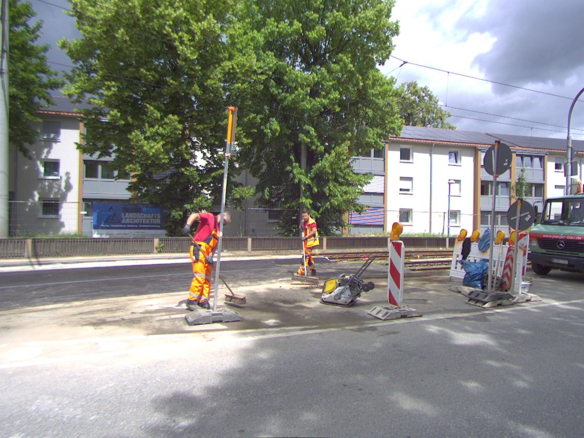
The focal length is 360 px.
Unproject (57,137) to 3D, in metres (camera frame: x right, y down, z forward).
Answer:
(-16.48, -5.49, 25.36)

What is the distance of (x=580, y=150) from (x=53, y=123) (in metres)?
45.3

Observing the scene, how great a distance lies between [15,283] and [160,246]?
6826 millimetres

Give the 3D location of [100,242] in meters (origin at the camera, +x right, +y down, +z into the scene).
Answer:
(-6.82, 0.79, 12.85)

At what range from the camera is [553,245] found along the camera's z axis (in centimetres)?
946

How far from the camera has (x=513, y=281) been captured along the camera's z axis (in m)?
7.41

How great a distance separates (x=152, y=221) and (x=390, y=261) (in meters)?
14.8

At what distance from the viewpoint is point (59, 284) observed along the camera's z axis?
7203 millimetres

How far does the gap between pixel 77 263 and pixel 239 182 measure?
1285cm

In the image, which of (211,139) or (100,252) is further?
(211,139)

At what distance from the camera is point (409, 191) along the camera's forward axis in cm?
3100

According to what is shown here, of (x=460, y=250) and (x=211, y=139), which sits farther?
(x=211, y=139)

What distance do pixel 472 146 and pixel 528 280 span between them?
86.0ft

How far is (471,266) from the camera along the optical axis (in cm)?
810

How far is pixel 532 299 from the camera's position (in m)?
7.02

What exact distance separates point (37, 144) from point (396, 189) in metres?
27.3

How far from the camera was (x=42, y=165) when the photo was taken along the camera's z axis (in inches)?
1007

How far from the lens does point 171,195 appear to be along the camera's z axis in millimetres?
18250

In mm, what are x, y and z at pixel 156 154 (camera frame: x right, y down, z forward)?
(-5646, -2595, 15016)

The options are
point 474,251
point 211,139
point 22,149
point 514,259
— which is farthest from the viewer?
point 22,149

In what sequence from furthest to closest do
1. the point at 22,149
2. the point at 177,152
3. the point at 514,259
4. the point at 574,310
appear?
the point at 22,149 > the point at 177,152 > the point at 514,259 > the point at 574,310

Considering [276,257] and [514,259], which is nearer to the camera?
[514,259]

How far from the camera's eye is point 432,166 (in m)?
31.4
